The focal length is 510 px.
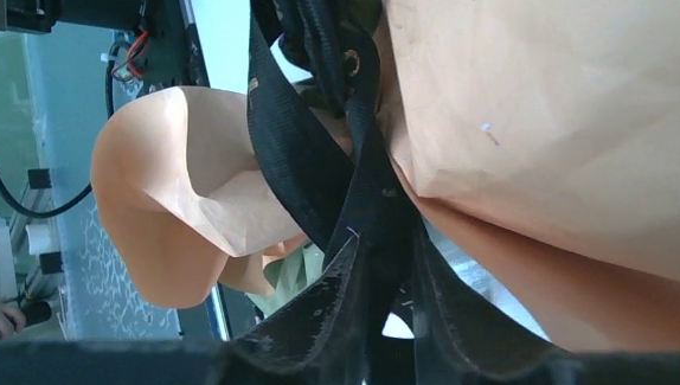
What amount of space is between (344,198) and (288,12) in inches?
2.02

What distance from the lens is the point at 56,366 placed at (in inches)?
1.36

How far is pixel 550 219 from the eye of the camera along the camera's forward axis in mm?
93

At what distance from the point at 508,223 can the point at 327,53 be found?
6.4 cm

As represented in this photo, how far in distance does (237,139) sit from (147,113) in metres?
0.027

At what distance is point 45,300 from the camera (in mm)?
846

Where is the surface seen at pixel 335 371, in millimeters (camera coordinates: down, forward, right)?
(28, 80, 0)

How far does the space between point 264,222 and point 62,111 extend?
63.5 centimetres

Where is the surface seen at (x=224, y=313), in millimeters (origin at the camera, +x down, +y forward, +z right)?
(81, 352, -76)

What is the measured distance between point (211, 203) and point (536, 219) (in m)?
0.097

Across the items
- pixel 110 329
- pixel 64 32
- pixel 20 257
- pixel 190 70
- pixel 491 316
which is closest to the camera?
pixel 491 316

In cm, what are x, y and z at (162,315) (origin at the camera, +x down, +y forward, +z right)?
(10.1, 43.7, -14.4)

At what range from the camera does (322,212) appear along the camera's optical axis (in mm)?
147

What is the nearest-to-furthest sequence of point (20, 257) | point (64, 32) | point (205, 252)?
1. point (205, 252)
2. point (64, 32)
3. point (20, 257)

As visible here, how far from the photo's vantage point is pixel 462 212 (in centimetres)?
11.7

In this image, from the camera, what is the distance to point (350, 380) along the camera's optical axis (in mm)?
107

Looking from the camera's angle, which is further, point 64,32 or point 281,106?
point 64,32

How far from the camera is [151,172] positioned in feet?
0.548

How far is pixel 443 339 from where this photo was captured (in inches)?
3.16

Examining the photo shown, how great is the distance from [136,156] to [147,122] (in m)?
0.012

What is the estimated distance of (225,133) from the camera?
0.162m

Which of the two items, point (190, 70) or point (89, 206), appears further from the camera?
point (89, 206)
